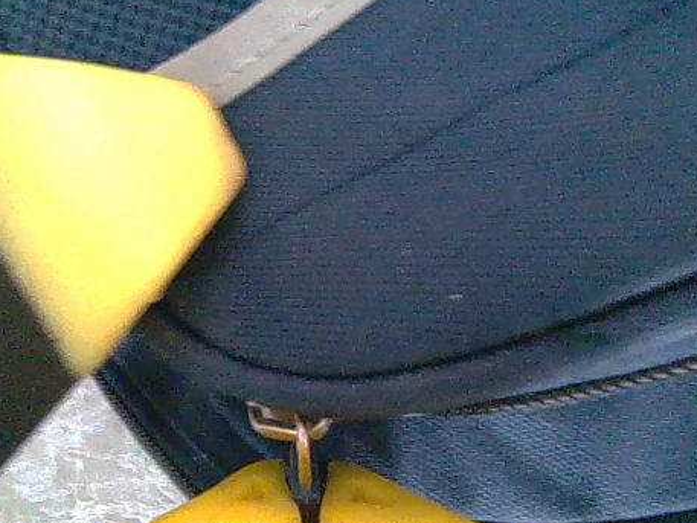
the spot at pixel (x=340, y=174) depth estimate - 3.2 inches
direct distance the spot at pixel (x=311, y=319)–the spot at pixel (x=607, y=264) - 1.5 inches
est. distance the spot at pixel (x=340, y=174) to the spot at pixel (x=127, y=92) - 1.2 inches
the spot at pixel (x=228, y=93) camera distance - 3.3 inches
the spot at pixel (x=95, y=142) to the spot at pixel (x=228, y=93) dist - 0.9 inches
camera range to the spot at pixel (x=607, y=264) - 2.9 inches
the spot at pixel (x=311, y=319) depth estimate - 3.3 inches
